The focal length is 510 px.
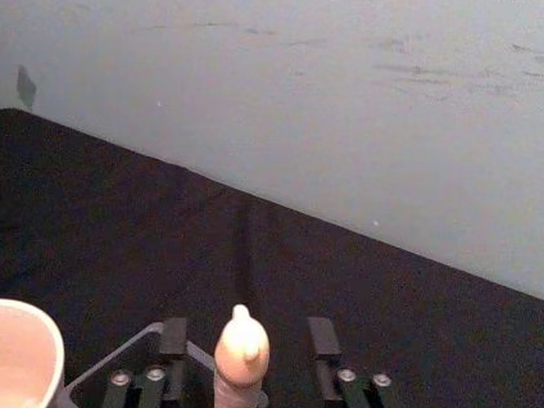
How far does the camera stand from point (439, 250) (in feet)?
1.469

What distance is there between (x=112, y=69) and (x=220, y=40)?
20.1 centimetres

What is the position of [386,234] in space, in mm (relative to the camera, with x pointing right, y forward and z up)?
(103, 474, -27)

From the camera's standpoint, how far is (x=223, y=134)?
0.548m

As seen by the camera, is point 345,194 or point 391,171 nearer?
point 391,171

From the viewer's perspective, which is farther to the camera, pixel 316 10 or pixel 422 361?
pixel 316 10

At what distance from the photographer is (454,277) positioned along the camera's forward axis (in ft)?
1.395

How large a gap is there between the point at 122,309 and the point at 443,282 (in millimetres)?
257

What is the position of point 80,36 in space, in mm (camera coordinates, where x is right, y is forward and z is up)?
(-253, 634, 221)

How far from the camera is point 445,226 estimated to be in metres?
0.434

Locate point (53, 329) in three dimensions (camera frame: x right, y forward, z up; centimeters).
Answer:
(-12.6, 28.5, -7.2)

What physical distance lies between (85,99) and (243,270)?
403 mm

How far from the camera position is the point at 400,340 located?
372 mm

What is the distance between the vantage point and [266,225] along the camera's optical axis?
496 mm

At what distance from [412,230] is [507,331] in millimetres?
113

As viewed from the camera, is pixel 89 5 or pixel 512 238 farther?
pixel 89 5

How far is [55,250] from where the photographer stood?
0.472 metres

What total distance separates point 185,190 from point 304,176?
14.0cm

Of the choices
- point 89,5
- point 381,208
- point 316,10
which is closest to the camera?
point 316,10

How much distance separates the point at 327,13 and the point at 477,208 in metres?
0.196

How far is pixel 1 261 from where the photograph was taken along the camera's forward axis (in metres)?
0.460

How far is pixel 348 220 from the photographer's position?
1.621 ft

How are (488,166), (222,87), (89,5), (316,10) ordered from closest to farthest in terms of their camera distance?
1. (488,166)
2. (316,10)
3. (222,87)
4. (89,5)
